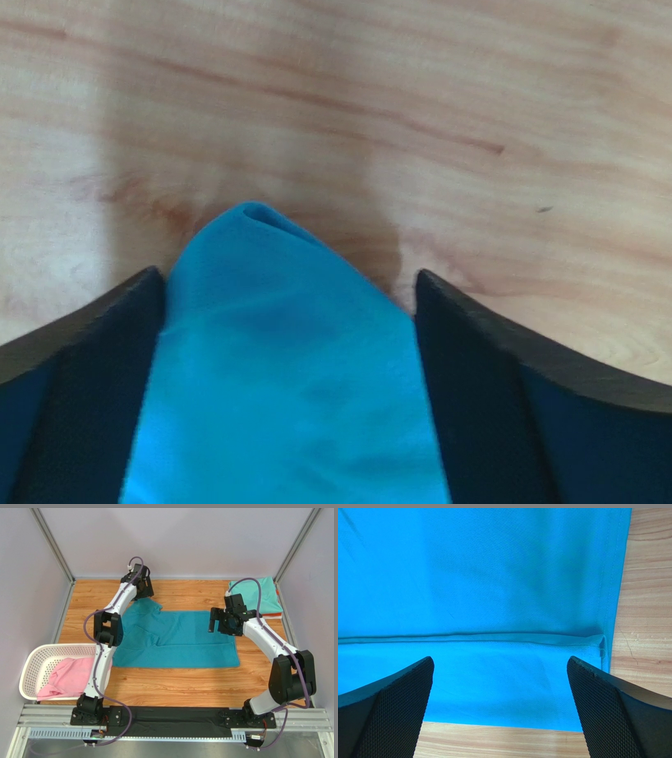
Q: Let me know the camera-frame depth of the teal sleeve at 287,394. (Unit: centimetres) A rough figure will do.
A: 16 centimetres.
